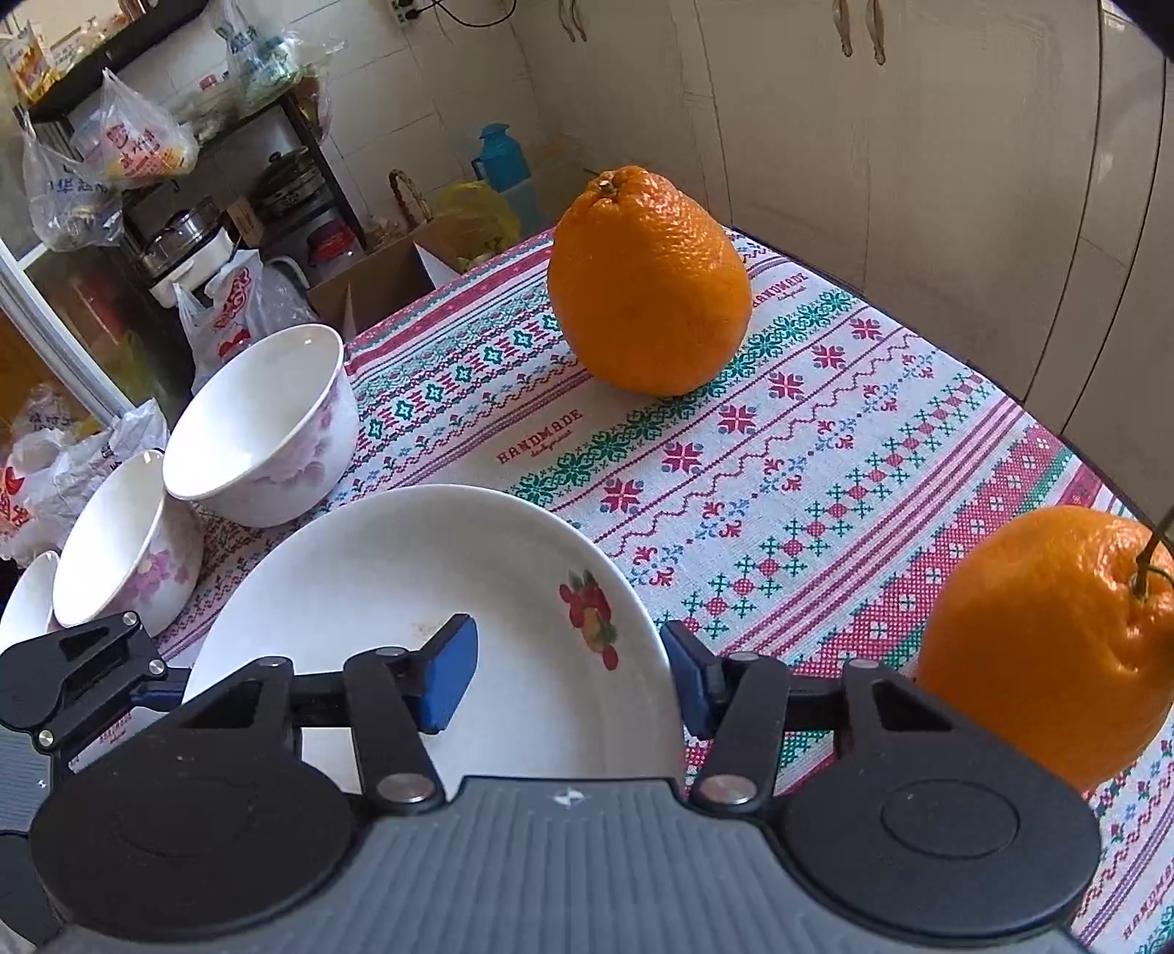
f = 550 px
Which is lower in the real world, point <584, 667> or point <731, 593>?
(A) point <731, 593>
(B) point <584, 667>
A
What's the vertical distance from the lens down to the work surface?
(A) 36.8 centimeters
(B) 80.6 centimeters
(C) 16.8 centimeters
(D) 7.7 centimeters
C
